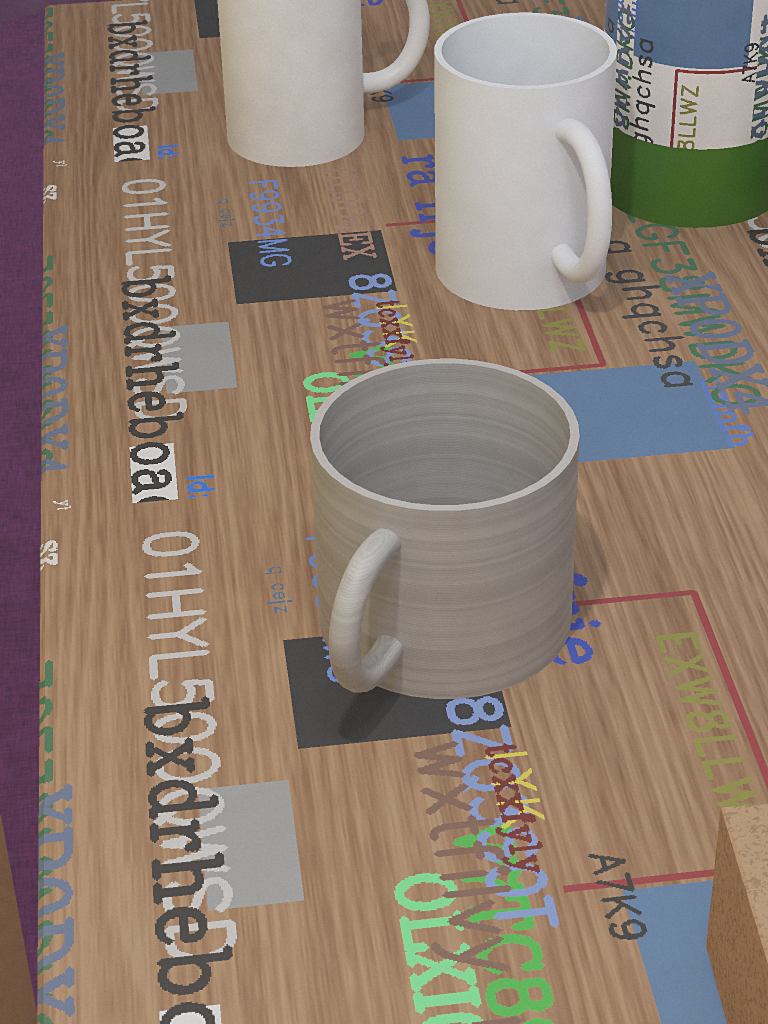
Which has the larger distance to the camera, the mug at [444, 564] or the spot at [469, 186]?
the spot at [469, 186]

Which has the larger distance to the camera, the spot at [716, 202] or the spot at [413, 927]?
the spot at [716, 202]

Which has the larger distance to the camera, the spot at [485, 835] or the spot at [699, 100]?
the spot at [699, 100]

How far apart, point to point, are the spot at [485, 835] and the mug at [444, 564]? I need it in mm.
around 87mm

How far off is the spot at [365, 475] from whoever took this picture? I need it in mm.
around 737mm

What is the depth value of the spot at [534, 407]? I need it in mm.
around 715mm

